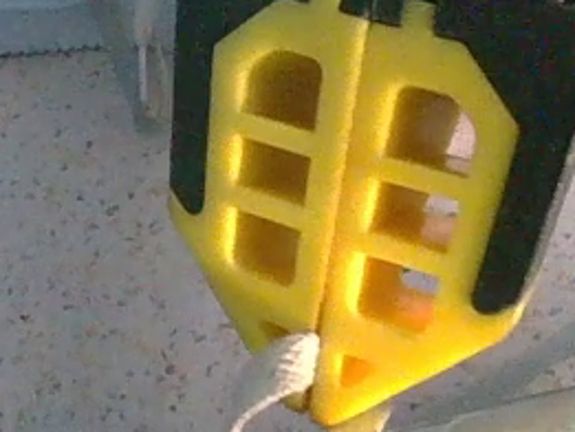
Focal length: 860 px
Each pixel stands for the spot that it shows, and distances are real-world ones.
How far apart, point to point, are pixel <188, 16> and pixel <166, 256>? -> ~16.7 cm
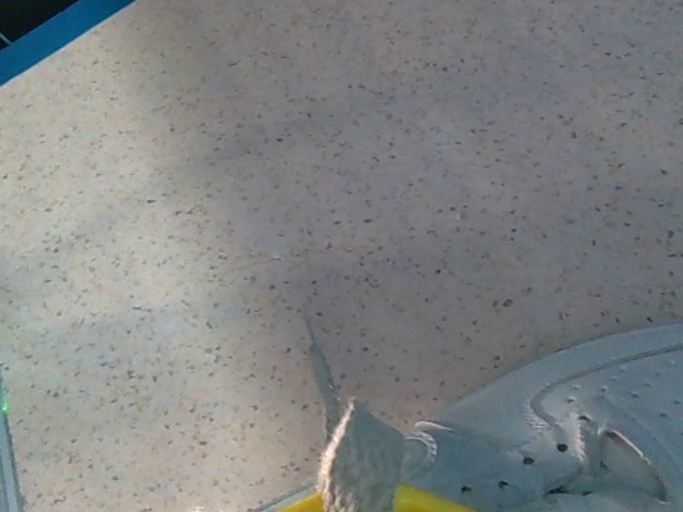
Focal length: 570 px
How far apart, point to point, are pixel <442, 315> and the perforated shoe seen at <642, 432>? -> ~12.5 cm
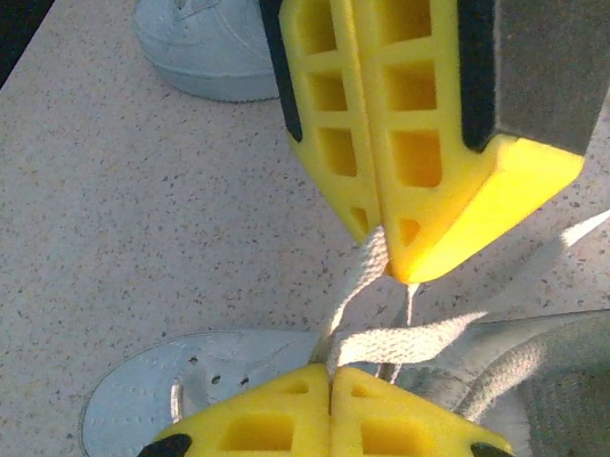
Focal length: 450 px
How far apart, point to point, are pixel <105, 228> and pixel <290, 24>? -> ~27.4 cm
